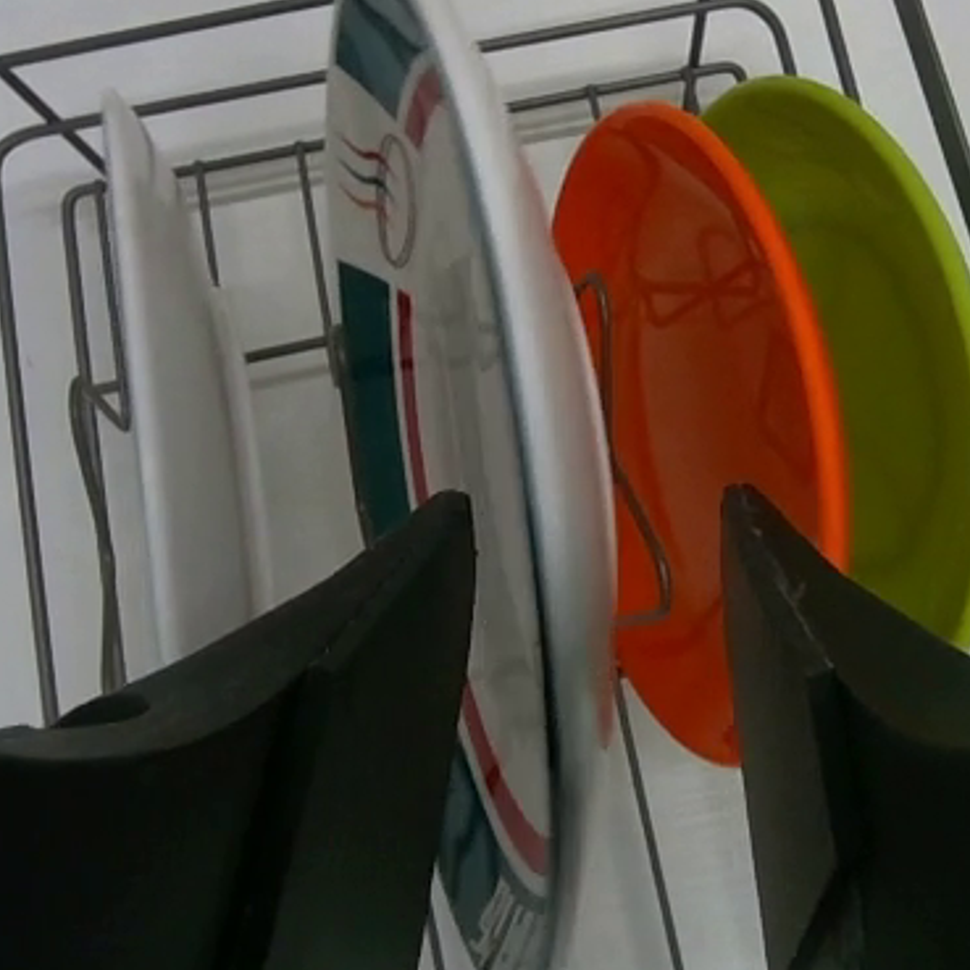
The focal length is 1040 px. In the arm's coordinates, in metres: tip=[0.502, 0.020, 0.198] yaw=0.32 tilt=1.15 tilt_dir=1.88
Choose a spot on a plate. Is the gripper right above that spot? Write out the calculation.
Plate: pixel (866, 224)
Going straight down, the gripper lands at: (596, 509)
Error right in the image ≈ 0.054 m
Error up in the image ≈ 0.064 m
Image right, in the arm's axes = (cos(yaw), sin(yaw)) = (cos(0.32), sin(0.32)) = (0.949, 0.315)
Image up, in the arm's axes = (-sin(yaw), cos(yaw)) = (-0.315, 0.949)
Move = error right × image right + error up × image up = 0.054 × (0.949, 0.315) + 0.064 × (-0.315, 0.949) = (0.031, 0.078) m
Goal = tip + move = (0.502, 0.020) + (0.031, 0.078) = (0.533, 0.098) m
Length of the move = √(0.031² + 0.078²) = 0.084 m
Lined up (within 0.02 m)? 0.084 ≥ 0.02, so no
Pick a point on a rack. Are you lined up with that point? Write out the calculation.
Rack: pixel (279, 169)
Going straight down, the gripper lands at: (596, 509)
Error right in the image ≈ -0.104 m
Error up in the image ≈ 0.132 m
Image right, in the arm's axes = (cos(yaw), sin(yaw)) = (cos(0.32), sin(0.32)) = (0.949, 0.315)
Image up, in the arm's axes = (-sin(yaw), cos(yaw)) = (-0.315, 0.949)
Move = error right × image right + error up × image up = -0.104 × (0.949, 0.315) + 0.132 × (-0.315, 0.949) = (-0.140, 0.093) m
Goal = tip + move = (0.502, 0.020) + (-0.140, 0.093) = (0.362, 0.113) m
Length of the move = √((-0.140)² + 0.093²) = 0.168 m
Lined up (within 0.02 m)? 0.168 ≥ 0.02, so no
